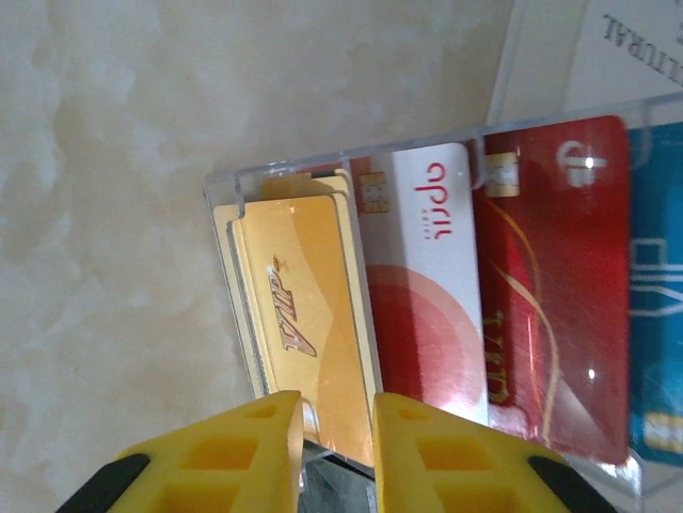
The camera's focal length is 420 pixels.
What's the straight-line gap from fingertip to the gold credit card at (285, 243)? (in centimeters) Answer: 5.4
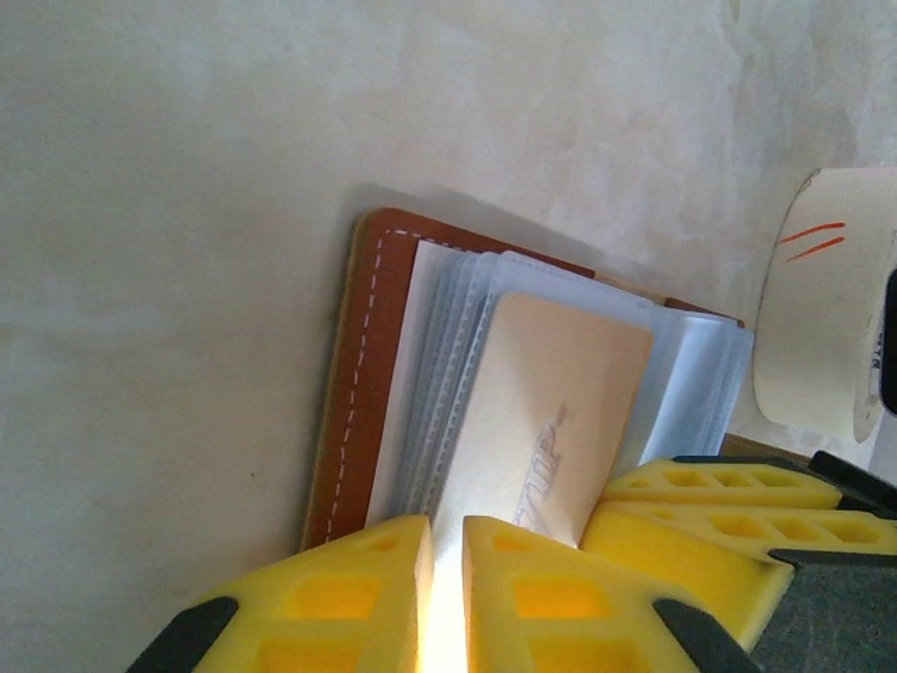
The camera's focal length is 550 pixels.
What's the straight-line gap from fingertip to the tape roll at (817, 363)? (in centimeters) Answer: 18.5
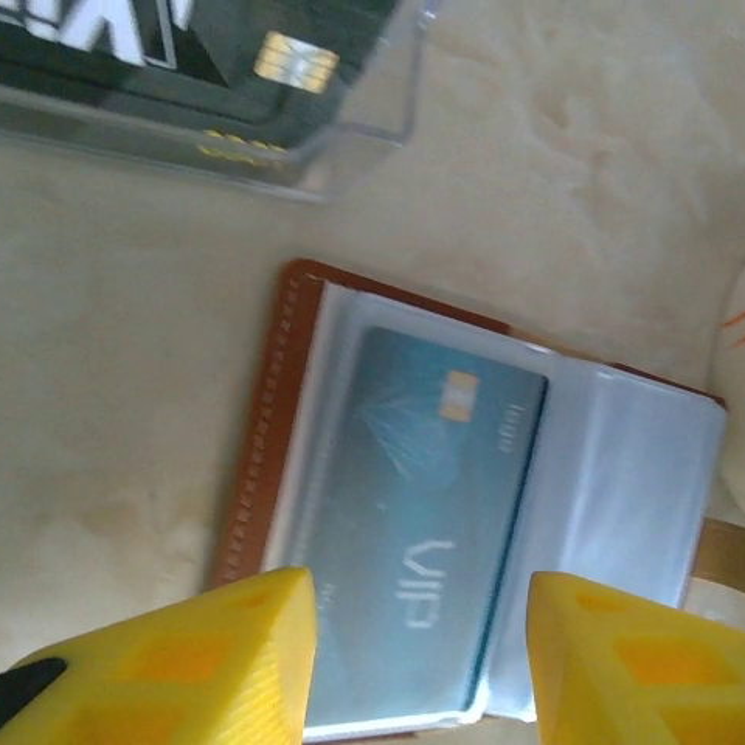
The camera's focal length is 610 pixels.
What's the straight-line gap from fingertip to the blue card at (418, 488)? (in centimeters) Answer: 4.3
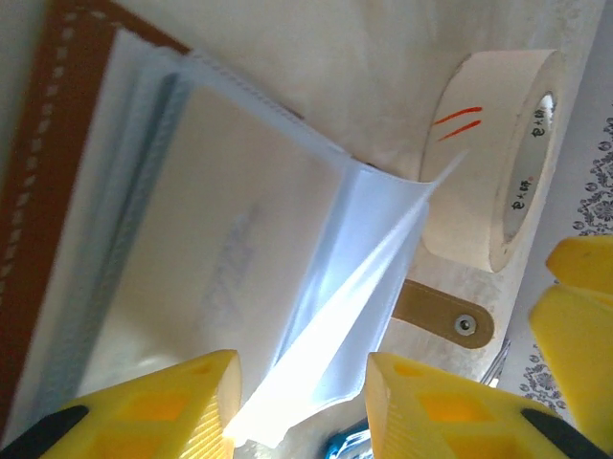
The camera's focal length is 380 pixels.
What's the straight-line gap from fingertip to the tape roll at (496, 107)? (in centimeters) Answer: 13.9
